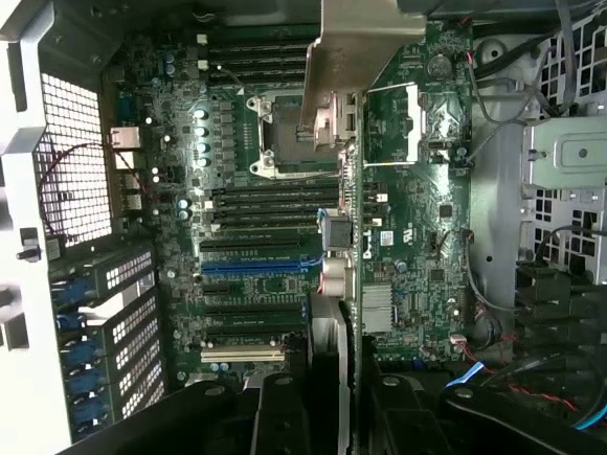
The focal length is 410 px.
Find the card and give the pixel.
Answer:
(358, 227)

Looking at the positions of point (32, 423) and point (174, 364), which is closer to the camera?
point (174, 364)

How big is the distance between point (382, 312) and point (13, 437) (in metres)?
0.402

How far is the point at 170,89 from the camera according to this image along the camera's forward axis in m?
0.355

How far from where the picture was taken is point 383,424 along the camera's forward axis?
88 millimetres

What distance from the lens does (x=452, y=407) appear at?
0.319 ft

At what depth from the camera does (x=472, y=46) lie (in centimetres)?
35.1

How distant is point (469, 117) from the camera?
0.357 m

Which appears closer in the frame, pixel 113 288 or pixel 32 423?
pixel 113 288

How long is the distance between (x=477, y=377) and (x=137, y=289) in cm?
27.6

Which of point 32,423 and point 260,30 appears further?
point 32,423

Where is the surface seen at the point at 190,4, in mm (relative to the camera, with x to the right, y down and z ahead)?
(-85, -168, 310)

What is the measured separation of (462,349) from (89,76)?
39.0 cm

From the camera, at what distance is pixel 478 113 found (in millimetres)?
358

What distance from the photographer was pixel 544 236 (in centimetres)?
36.1

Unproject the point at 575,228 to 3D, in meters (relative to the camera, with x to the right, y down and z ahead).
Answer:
(0.202, 0.001, 0.305)

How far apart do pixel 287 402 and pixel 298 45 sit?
319mm

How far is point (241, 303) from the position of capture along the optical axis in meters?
0.380
